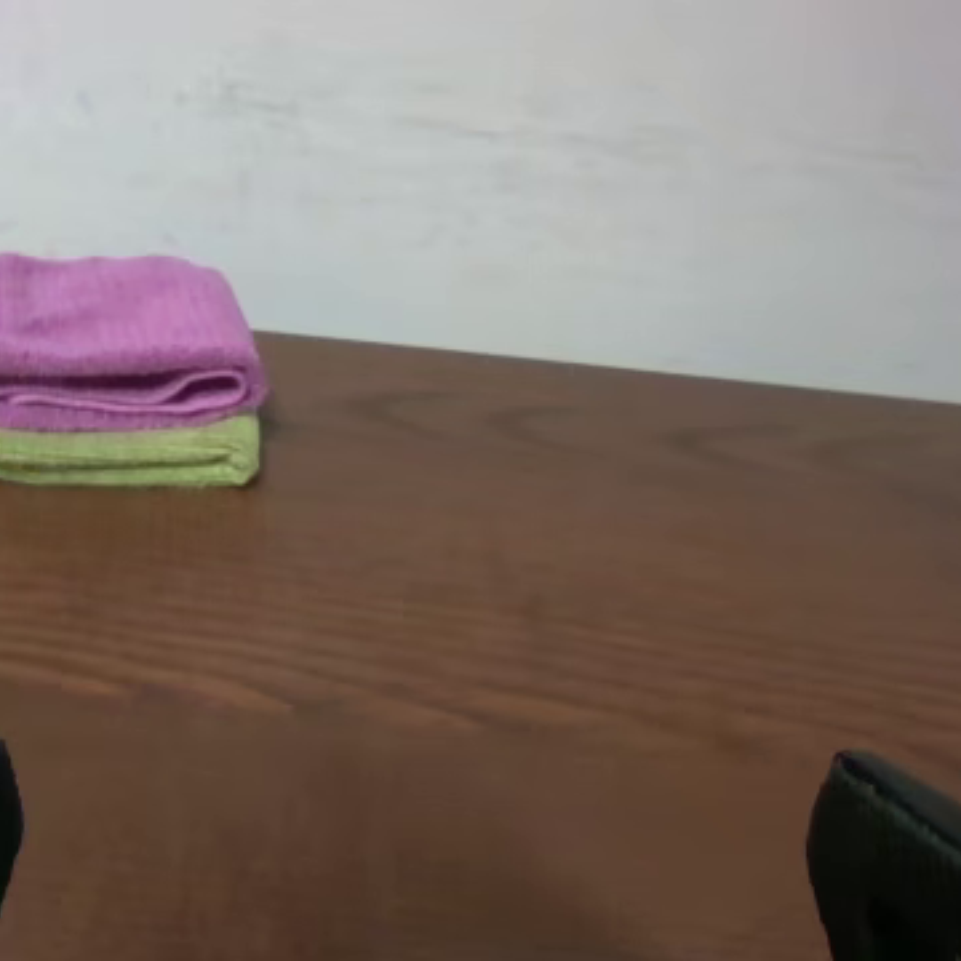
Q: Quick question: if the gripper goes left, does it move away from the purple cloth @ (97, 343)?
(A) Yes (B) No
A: (B)
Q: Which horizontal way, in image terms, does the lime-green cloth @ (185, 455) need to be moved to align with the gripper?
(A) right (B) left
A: (A)
